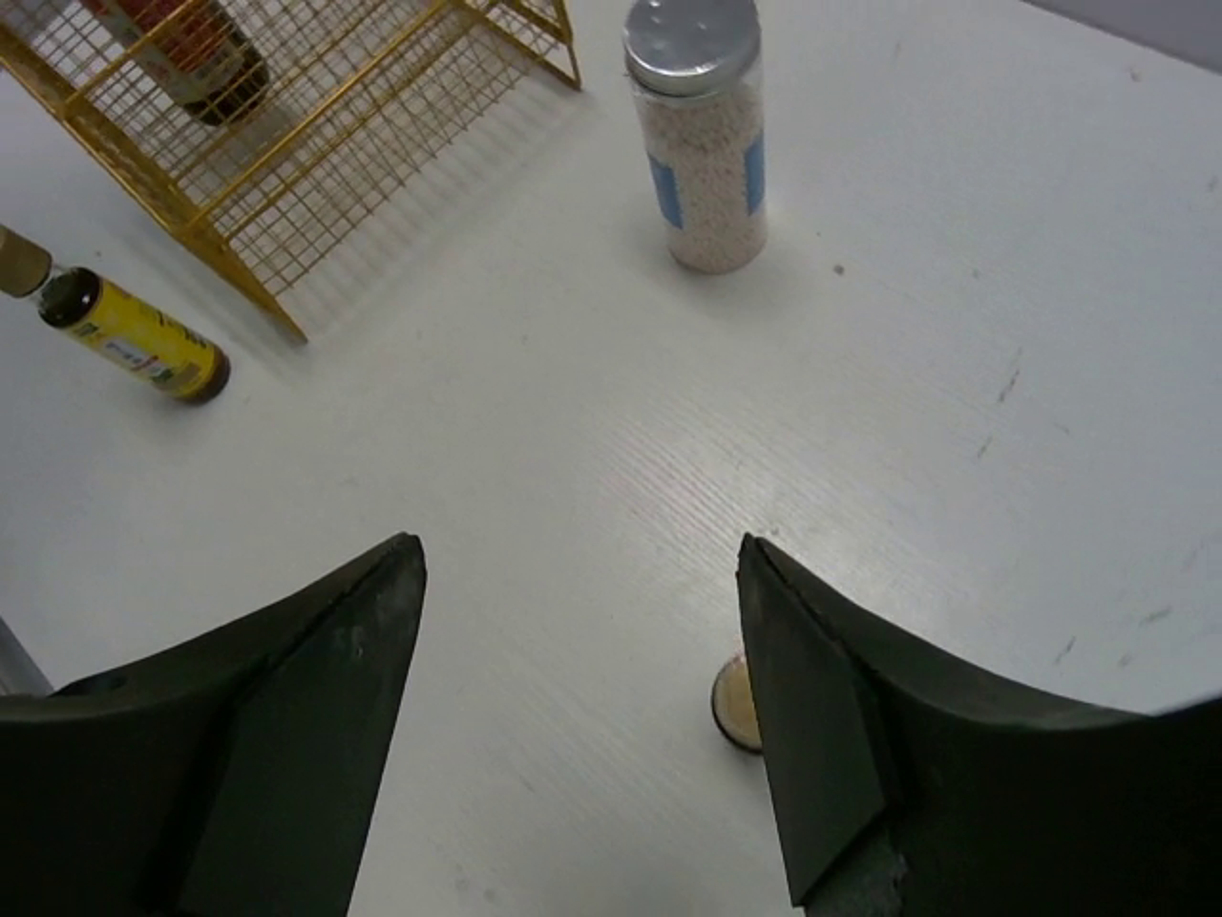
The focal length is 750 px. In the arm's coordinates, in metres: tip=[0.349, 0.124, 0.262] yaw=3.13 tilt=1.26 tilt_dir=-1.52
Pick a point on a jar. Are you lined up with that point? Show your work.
Jar: at (690, 48)
Going straight down, the gripper lands at: (686, 674)
Offset right in the picture: about 0.022 m
Offset up in the picture: about 0.236 m
Picture right, in the arm's axes = (cos(yaw), sin(yaw)) = (cos(3.13), sin(3.13)) = (-1.000, 0.012)
Picture up, in the arm's axes = (-sin(yaw), cos(yaw)) = (-0.012, -1.000)
Move = offset right * picture right + offset up * picture up = 0.022 * (-1.000, 0.012) + 0.236 * (-0.012, -1.000) = (-0.025, -0.236) m
Target = tip + move = (0.349, 0.124) + (-0.025, -0.236) = (0.324, -0.112) m
Distance to move = sqrt((-0.025)^2 + (-0.236)^2) = 0.237 m
Lined up (within 0.02 m)? 0.237 >= 0.02, so no
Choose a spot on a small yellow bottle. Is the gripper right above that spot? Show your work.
Small yellow bottle: at (83, 304)
Going straight down, the gripper lands at: (686, 674)
Offset right in the picture: about -0.305 m
Offset up in the picture: about 0.181 m
Picture right, in the arm's axes = (cos(yaw), sin(yaw)) = (cos(3.13), sin(3.13)) = (-1.000, 0.012)
Picture up, in the arm's axes = (-sin(yaw), cos(yaw)) = (-0.012, -1.000)
Move = offset right * picture right + offset up * picture up = -0.305 * (-1.000, 0.012) + 0.181 * (-0.012, -1.000) = (0.303, -0.185) m
Target = tip + move = (0.349, 0.124) + (0.303, -0.185) = (0.652, -0.061) m
Distance to move = sqrt(0.303^2 + (-0.185)^2) = 0.355 m
Lined up (within 0.02 m)? 0.355 >= 0.02, so no
